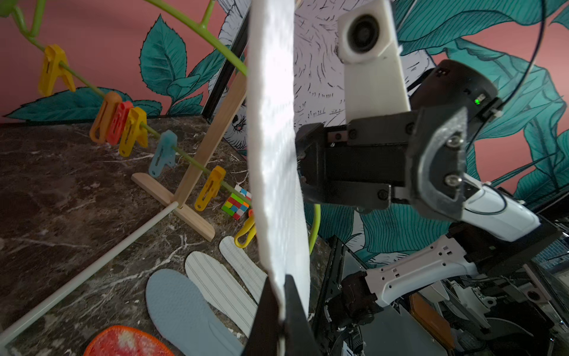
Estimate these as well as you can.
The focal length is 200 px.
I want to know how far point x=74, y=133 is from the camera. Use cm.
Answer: About 44.7 centimeters
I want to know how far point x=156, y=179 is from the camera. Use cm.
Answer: About 49.5 centimeters
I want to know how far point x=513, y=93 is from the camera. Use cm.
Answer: About 50.4 centimeters
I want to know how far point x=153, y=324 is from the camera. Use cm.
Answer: About 31.4 centimeters
